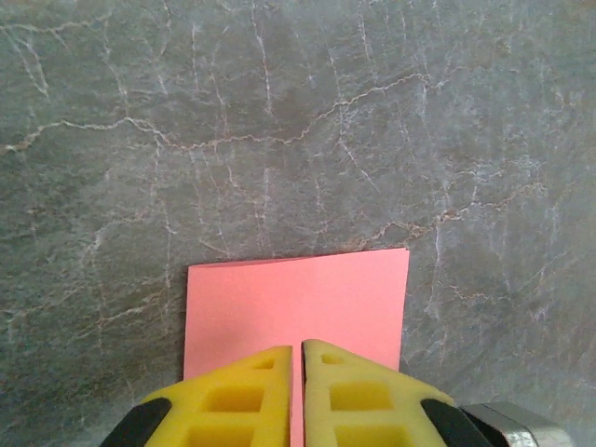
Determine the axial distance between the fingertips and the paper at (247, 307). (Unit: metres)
~0.017 m.
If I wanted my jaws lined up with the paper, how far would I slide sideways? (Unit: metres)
Left by 0.015 m.
